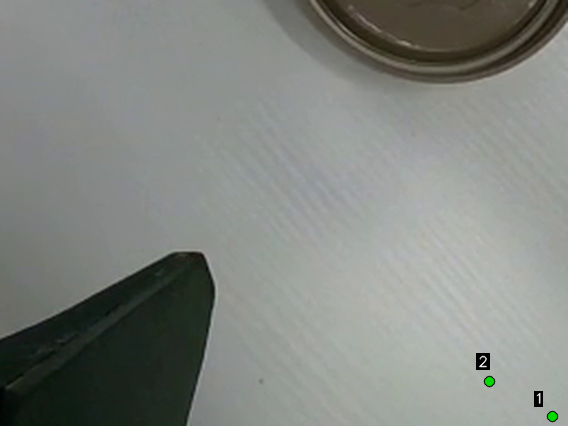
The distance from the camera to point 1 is 13 in.
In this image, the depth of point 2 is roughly 13 in.
